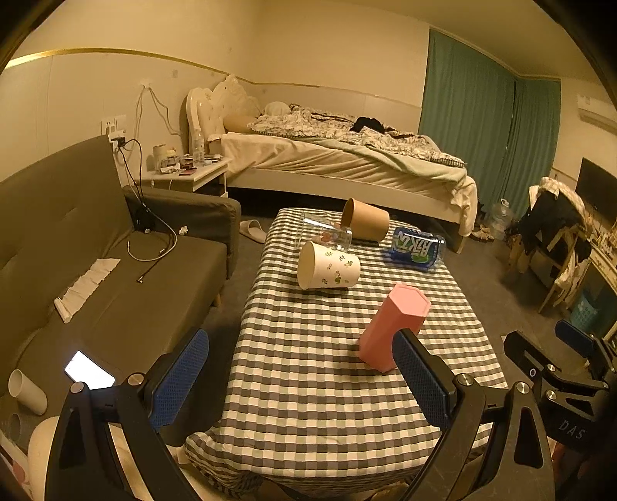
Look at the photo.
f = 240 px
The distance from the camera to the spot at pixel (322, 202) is 1779 mm.
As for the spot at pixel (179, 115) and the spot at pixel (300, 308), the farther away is the spot at pixel (179, 115).
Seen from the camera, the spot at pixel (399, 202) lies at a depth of 1445 mm.
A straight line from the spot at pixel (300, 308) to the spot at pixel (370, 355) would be 120 mm long.
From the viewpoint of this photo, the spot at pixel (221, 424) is 187 mm away.
